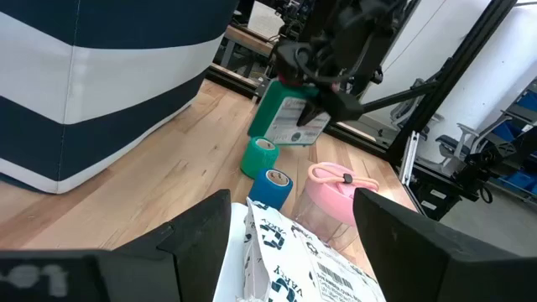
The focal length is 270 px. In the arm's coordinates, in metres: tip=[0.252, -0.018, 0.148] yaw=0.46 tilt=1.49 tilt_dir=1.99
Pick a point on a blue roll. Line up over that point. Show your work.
Blue roll: at (273, 183)
Where the gripper would land: below the picture
Error right in the picture ≈ 0.038 m
Error up in the picture ≈ 0.193 m
Picture right, in the arm's axes = (cos(yaw), sin(yaw)) = (cos(0.46), sin(0.46)) = (0.896, 0.444)
Picture up, in the arm's axes = (-sin(yaw), cos(yaw)) = (-0.444, 0.896)
Move = error right × picture right + error up × picture up = 0.038 × (0.896, 0.444) + 0.193 × (-0.444, 0.896) = (-0.052, 0.190) m
Goal = tip + move = (0.252, -0.018) + (-0.052, 0.190) = (0.200, 0.172) m
Distance to move = √((-0.052)² + 0.190²) = 0.197 m
Lined up before the move (within 0.02 m)? 0.197 ≥ 0.02, so no
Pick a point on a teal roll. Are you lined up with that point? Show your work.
Teal roll: at (262, 153)
Where the gripper would land: below the picture
Error right in the picture ≈ 0.022 m
Error up in the picture ≈ 0.269 m
Picture right, in the arm's axes = (cos(yaw), sin(yaw)) = (cos(0.46), sin(0.46)) = (0.896, 0.444)
Picture up, in the arm's axes = (-sin(yaw), cos(yaw)) = (-0.444, 0.896)
Move = error right × picture right + error up × picture up = 0.022 × (0.896, 0.444) + 0.269 × (-0.444, 0.896) = (-0.100, 0.251) m
Goal = tip + move = (0.252, -0.018) + (-0.100, 0.251) = (0.152, 0.233) m
Distance to move = √((-0.100)² + 0.251²) = 0.270 m
Lined up (within 0.02 m)? 0.270 ≥ 0.02, so no
